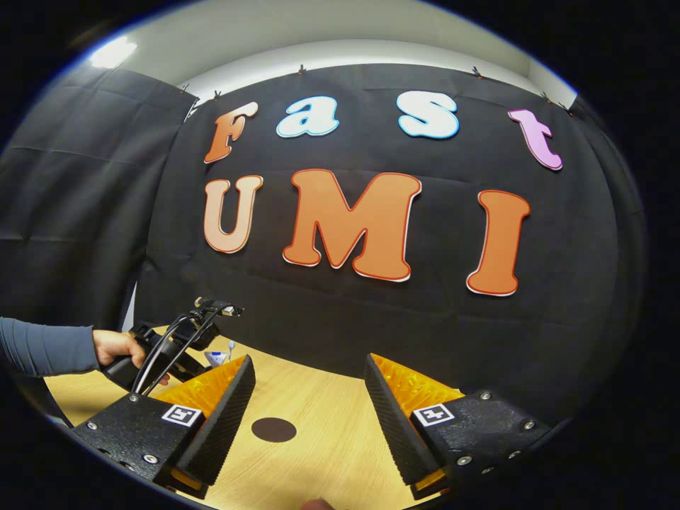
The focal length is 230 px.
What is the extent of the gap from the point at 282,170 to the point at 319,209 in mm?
208

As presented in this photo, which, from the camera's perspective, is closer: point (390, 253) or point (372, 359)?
point (372, 359)

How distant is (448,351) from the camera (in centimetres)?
50.1

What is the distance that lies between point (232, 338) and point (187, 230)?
54.2cm

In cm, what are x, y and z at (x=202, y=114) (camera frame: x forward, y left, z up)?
(78.3, 67.5, 85.3)

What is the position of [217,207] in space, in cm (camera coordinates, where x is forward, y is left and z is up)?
(74.0, 45.6, 21.0)

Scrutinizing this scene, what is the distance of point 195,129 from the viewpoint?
2.568 ft

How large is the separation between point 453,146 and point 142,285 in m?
1.31

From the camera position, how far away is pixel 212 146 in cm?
76.7

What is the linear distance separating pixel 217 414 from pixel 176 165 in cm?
115.8

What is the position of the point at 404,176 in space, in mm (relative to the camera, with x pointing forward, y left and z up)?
(521, -168, 221)

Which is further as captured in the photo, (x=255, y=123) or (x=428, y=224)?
(x=255, y=123)

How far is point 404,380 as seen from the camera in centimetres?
10.6

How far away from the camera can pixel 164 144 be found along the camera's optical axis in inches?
28.90

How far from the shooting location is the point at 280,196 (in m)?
0.64

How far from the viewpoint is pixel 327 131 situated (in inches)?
23.46

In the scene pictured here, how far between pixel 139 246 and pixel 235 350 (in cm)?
68.1

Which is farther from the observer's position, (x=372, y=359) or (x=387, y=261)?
(x=387, y=261)

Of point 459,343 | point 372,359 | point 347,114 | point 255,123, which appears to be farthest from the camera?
point 255,123

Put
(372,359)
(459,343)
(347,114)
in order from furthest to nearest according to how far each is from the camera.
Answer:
(347,114) > (459,343) > (372,359)

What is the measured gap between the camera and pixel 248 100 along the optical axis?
71.0cm

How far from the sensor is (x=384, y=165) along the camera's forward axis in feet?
1.77

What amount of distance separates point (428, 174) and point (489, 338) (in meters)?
0.50
